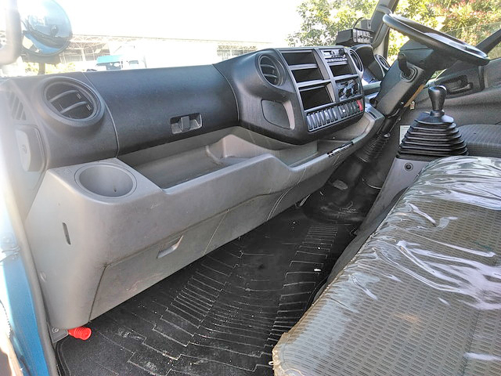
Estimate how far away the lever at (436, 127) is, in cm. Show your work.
Opposite edges: (432, 86), (432, 159)
Real span ≈ 20.2 cm
Span in the image = 159 - 86 = 73 px
Focal length ≈ 390 px
Distance from the camera = focal length · real span / span in the image = 390 · 20.2 / 73 = 107.9 cm
